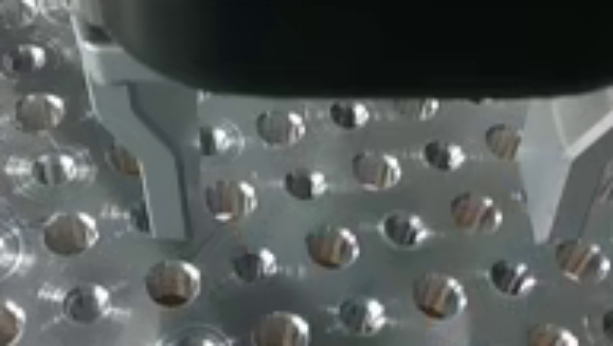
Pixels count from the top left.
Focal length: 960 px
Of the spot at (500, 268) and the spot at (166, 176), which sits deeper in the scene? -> The spot at (500, 268)
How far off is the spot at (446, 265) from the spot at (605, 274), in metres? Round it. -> Around 0.03 m
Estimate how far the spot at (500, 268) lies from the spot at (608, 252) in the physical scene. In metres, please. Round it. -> Around 0.02 m
